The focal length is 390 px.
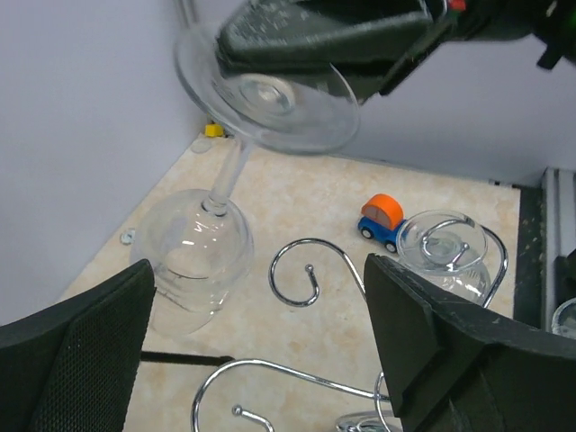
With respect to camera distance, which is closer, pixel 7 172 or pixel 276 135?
pixel 276 135

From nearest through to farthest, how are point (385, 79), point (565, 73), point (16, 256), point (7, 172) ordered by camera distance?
point (385, 79) < point (7, 172) < point (16, 256) < point (565, 73)

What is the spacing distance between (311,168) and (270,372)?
43.6cm

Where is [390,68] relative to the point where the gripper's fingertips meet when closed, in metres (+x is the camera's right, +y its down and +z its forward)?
(0.055, -0.086, 0.029)

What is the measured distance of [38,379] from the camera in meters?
0.066

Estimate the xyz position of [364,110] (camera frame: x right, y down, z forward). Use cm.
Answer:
(16.1, -22.3, 83.2)

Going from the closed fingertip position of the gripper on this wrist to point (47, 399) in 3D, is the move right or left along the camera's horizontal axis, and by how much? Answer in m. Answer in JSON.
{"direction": "left", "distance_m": 0.035}

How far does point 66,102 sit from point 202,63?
59.0 centimetres

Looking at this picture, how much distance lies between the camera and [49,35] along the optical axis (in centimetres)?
55.4

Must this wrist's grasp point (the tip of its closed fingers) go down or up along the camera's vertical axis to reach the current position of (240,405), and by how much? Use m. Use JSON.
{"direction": "down", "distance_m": 0.239}

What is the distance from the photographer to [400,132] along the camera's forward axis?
837mm

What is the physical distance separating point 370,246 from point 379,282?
1.850 feet

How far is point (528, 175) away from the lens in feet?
2.613

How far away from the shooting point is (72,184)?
25.51 inches

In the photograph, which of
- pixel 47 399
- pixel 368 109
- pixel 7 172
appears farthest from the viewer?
pixel 368 109

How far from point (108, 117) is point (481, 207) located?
699 millimetres

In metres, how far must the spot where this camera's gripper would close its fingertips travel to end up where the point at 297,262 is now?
0.530

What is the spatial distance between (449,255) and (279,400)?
0.363 m

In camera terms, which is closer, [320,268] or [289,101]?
[289,101]

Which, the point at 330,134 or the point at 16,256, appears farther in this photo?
the point at 16,256

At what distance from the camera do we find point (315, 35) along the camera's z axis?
0.477 ft

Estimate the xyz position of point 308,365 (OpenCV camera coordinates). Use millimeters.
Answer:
(28, 212, 553)

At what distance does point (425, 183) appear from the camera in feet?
2.546

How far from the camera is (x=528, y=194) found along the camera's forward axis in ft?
2.424

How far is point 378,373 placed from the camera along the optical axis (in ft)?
1.766

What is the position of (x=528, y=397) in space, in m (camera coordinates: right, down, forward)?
(0.038, 0.028, 0.063)
